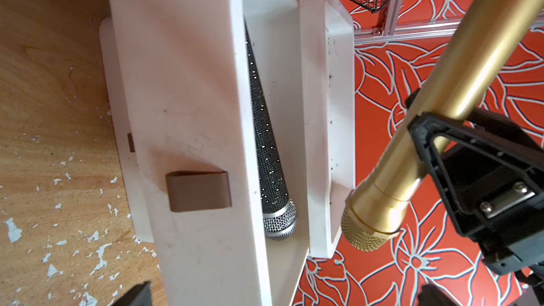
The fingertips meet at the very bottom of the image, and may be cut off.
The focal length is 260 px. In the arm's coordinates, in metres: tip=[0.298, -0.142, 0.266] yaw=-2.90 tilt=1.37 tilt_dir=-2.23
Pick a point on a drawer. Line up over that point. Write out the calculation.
Drawer: pixel (193, 81)
Spot straight below the gripper: left of the image
Offset right in the image ~ 0.017 m
Offset up in the image ~ 0.091 m
Image right, in the arm's axes = (cos(yaw), sin(yaw)) = (cos(-2.90), sin(-2.90)) = (-0.971, -0.239)
Image up, in the arm's axes = (-sin(yaw), cos(yaw)) = (0.239, -0.971)
Move = offset right * image right + offset up * image up = 0.017 * (-0.971, -0.239) + 0.091 * (0.239, -0.971) = (0.005, -0.092) m
Target = tip + move = (0.298, -0.142) + (0.005, -0.092) = (0.303, -0.234) m
Length of the move = sqrt(0.005**2 + (-0.092)**2) = 0.092 m
Lined up to begin with (within 0.02 m)? 0.092 >= 0.02, so no
